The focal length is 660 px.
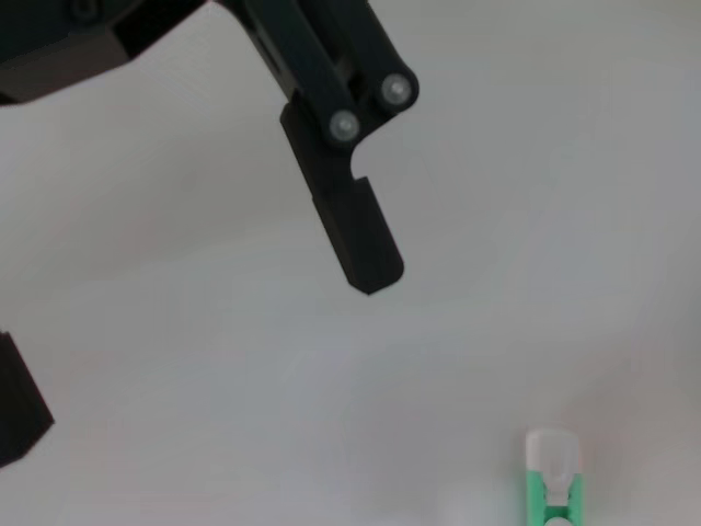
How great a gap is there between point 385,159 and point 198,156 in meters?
0.06

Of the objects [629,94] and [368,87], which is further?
[629,94]

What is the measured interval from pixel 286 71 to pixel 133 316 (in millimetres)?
137

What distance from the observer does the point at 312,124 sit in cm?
11.1

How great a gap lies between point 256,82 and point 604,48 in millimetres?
121

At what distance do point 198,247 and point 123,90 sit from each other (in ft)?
0.21

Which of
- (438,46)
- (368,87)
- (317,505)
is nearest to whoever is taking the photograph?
(368,87)

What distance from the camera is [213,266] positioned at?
0.723ft

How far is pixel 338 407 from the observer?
211 mm

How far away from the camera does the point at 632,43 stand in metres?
0.23

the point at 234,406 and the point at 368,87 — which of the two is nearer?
the point at 368,87

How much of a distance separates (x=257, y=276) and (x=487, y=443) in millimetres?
91

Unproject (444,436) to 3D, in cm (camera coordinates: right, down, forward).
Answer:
(2.7, 5.4, 20.8)

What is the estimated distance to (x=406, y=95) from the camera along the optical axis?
4.09 inches

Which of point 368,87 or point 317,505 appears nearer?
point 368,87

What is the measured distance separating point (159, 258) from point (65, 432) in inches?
2.44

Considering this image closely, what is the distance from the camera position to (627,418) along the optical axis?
0.21 meters

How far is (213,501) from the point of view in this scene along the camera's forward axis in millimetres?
206

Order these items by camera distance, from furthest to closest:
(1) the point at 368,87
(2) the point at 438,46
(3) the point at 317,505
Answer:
1. (2) the point at 438,46
2. (3) the point at 317,505
3. (1) the point at 368,87

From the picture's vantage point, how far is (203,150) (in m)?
0.23

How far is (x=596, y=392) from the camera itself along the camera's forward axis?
210 mm

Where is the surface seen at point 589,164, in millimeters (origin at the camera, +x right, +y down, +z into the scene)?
(78, -33, 224)

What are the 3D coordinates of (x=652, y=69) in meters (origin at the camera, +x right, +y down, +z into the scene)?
(0.101, -0.067, 0.230)
